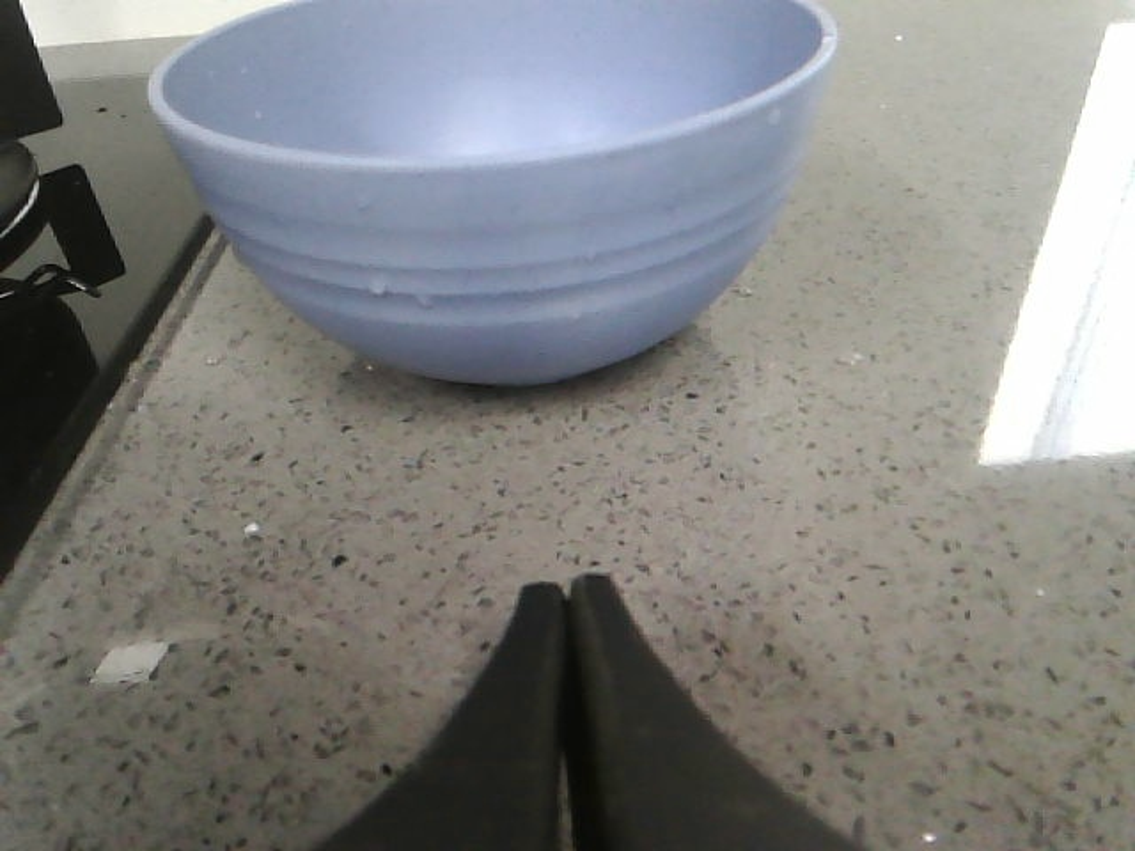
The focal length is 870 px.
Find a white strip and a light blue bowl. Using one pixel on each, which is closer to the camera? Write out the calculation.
White strip: at (1073, 286), depth: about 24.7 cm
Light blue bowl: at (499, 178), depth: about 14.3 cm
Compare the depths: 14.3 < 24.7
Closer to the camera: light blue bowl
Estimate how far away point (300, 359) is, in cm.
23.4
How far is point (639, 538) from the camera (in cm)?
17.6
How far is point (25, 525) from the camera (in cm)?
18.6
